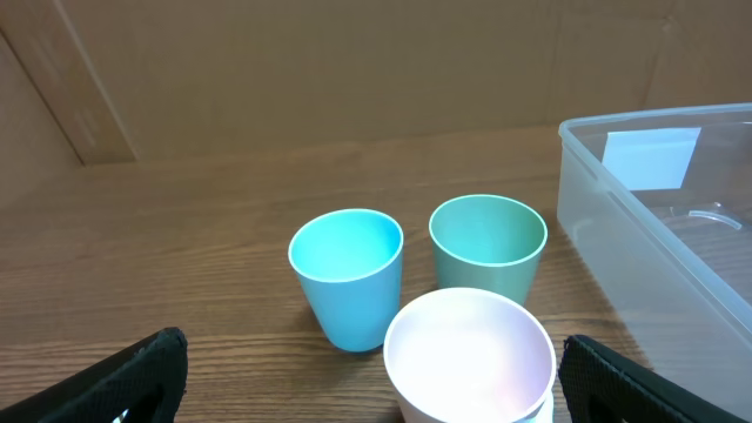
1. How far must the end effector move forward until its tips are level with the blue cup located at (346, 246)? Reply in plain English.
To be level with the blue cup located at (346, 246), the gripper must still advance 17.9 centimeters.
2. Is the blue cup located at (346, 246) sitting left or right of the fingertips? Reply in plain English.
The lateral correction needed for the blue cup located at (346, 246) is to the left.
3. Tell me the along-axis distance from the gripper's tips to the green cup located at (489, 233). Reply in plain English.
In the pointing direction, the distance still to close between the jaws and the green cup located at (489, 233) is 18.7 centimeters.
4. Horizontal alignment with the green cup located at (489, 233) requires moving which way, left or right? Reply in plain English.
The green cup located at (489, 233) lies to the gripper's right.
